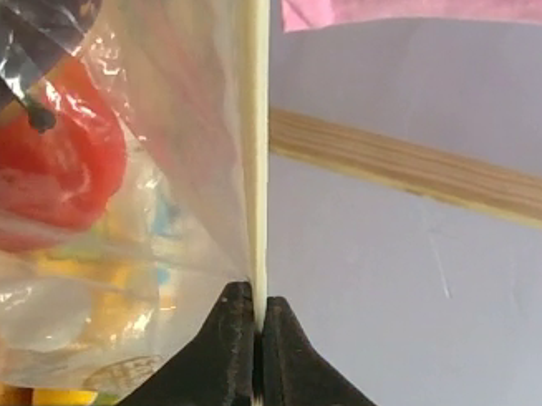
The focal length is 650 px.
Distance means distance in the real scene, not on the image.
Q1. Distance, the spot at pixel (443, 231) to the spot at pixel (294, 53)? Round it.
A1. Roughly 28 centimeters.

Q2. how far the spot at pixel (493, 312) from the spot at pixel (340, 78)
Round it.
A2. Best guess: 32 centimeters.

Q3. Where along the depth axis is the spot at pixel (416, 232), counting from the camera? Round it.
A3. Around 75 centimeters.

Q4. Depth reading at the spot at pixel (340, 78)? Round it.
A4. Its depth is about 78 centimeters.

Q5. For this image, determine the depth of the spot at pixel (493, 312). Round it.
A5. 72 centimeters, roughly.

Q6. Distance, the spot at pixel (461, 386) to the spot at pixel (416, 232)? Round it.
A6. 18 centimeters

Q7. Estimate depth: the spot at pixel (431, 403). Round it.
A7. I'd estimate 72 centimeters.

